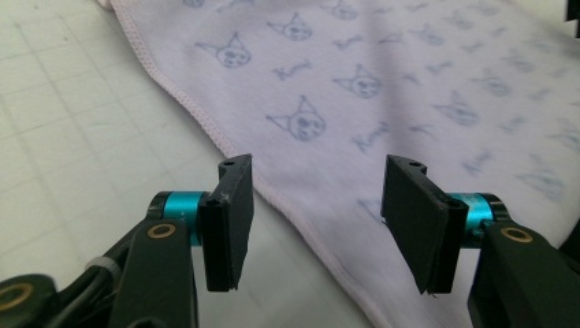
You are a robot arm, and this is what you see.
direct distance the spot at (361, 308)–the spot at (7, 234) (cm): 12.7
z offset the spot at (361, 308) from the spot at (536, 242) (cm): 4.8
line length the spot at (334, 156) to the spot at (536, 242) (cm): 8.6
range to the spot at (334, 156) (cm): 14.1
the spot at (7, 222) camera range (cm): 10.2
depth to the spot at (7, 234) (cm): 10.0
